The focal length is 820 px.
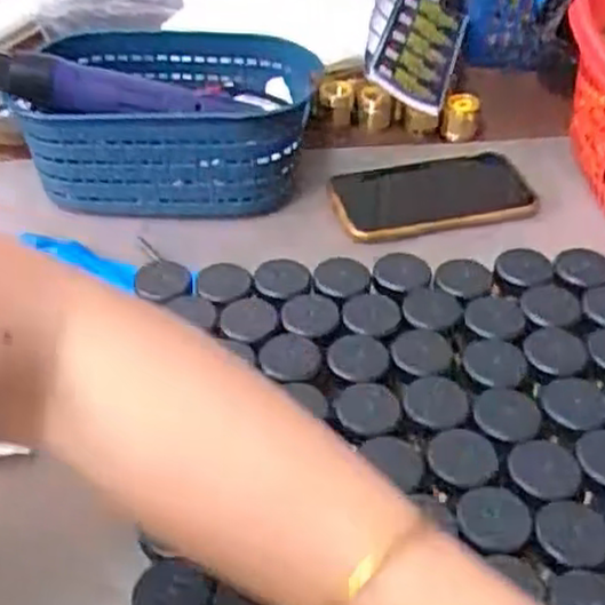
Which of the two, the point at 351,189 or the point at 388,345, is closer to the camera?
the point at 388,345

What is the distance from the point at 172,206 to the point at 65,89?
0.383ft

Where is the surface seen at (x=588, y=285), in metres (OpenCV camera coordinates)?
(0.165, -0.010, 0.490)

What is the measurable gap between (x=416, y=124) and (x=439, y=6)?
15.3 cm

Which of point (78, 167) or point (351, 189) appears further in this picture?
point (351, 189)

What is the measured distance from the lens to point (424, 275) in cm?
49.1

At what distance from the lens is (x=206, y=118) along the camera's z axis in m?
0.570

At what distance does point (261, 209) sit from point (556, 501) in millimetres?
326

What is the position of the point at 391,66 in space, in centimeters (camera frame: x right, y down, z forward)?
(7.1, -18.8, 67.4)

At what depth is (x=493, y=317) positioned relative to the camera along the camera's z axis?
470 millimetres

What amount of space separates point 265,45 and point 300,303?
0.283 metres

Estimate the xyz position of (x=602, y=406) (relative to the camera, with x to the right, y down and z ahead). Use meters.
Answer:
(0.152, 0.053, 0.428)

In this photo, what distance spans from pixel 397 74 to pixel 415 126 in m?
0.046

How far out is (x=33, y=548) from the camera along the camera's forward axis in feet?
1.396

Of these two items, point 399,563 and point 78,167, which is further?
point 78,167

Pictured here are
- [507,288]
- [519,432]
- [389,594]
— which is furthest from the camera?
[507,288]

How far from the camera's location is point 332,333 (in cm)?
46.6

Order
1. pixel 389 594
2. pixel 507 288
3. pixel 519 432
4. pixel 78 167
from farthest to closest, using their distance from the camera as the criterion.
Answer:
pixel 78 167 → pixel 507 288 → pixel 519 432 → pixel 389 594

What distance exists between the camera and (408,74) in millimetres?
700

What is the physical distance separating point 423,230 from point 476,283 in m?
0.141

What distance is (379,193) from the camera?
70.3 centimetres

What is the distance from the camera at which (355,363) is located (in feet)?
1.472

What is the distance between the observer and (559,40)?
71.9cm
